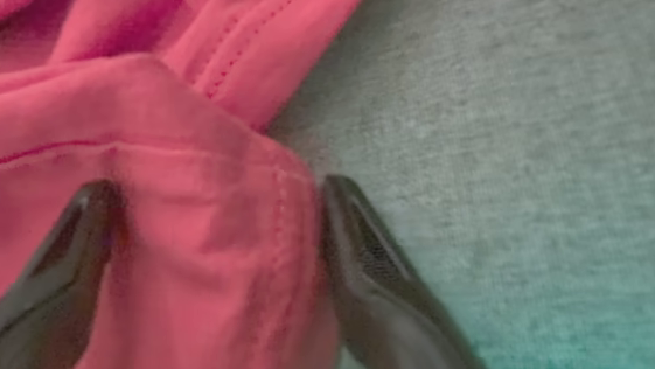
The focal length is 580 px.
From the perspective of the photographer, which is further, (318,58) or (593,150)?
(318,58)

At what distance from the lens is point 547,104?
0.098 meters

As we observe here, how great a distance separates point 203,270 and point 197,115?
0.027 m

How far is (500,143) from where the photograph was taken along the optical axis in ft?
0.321

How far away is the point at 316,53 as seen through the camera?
0.108m

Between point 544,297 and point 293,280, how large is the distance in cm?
3.6

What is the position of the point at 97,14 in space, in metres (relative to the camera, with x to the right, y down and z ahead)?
(-0.051, -0.038, 0.120)

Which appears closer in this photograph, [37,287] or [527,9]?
[37,287]

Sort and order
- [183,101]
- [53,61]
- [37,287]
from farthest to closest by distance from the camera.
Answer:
[53,61] → [183,101] → [37,287]

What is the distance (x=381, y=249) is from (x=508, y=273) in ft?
0.060

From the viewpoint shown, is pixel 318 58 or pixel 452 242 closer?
pixel 452 242

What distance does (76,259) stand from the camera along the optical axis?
0.083 m

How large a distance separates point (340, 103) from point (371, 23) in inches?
0.70

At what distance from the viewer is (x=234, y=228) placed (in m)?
0.095

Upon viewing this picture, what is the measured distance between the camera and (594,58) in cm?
9.8

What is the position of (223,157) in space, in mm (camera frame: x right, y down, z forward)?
(-18, -5, 99)

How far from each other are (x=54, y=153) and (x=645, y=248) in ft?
0.315

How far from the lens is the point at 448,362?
2.89 inches

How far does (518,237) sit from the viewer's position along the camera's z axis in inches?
3.63

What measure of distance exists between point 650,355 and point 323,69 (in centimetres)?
6.8

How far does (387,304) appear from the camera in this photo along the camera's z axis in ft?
0.266

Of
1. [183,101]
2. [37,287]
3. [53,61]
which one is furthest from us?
[53,61]

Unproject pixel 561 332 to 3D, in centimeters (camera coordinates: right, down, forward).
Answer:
(3.1, 2.0, 8.6)
